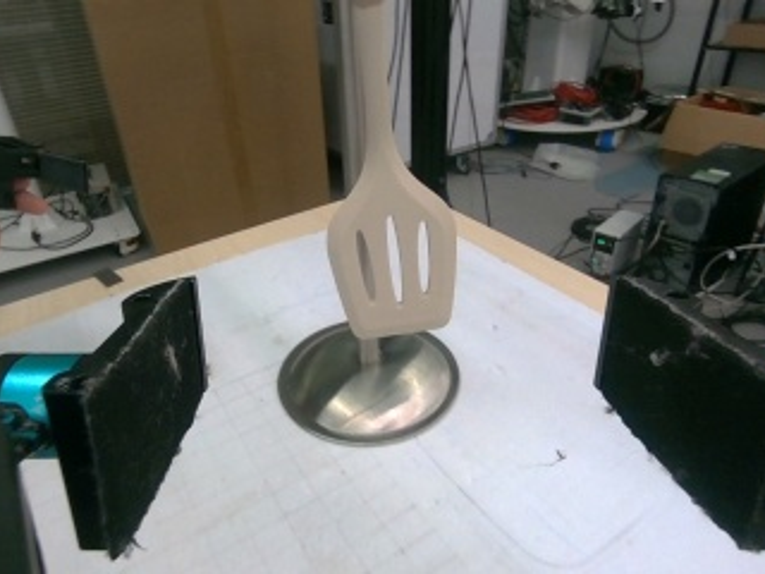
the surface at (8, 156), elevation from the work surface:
195 millimeters.
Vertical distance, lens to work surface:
286 millimeters.
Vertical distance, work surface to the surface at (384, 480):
0 millimeters.
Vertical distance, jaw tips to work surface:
223 millimeters.
